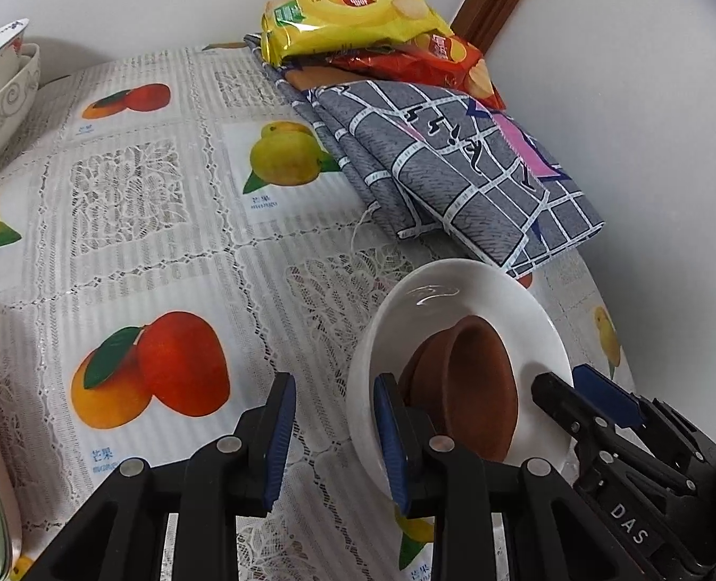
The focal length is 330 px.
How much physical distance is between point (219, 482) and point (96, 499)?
0.032m

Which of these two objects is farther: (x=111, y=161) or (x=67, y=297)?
(x=111, y=161)

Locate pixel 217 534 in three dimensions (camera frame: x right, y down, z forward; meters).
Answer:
(-0.025, 0.045, 0.044)

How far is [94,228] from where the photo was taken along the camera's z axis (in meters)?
0.144

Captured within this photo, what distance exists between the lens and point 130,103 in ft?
0.636

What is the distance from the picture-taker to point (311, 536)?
0.398ft

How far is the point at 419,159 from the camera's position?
0.180 m

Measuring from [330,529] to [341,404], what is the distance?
65mm

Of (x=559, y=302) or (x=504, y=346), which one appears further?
(x=559, y=302)

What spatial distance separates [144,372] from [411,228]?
16.8 cm

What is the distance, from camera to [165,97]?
0.209m

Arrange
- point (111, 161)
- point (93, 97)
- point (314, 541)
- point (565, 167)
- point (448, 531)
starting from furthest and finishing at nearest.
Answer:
point (565, 167), point (93, 97), point (111, 161), point (314, 541), point (448, 531)

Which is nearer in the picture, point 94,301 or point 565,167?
point 94,301

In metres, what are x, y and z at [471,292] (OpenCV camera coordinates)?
(0.056, 0.001, 0.155)

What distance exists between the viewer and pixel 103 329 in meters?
0.126

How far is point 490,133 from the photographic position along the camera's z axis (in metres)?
0.264

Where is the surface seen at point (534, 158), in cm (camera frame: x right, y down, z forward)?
(18.7, -13.9, 28.8)

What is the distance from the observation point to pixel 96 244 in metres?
0.141

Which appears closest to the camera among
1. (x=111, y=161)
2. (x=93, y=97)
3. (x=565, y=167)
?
(x=111, y=161)

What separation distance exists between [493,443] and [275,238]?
15.8 centimetres

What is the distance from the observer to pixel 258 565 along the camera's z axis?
10.6 cm

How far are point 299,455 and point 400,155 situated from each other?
6.75 inches

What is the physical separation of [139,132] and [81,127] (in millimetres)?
62
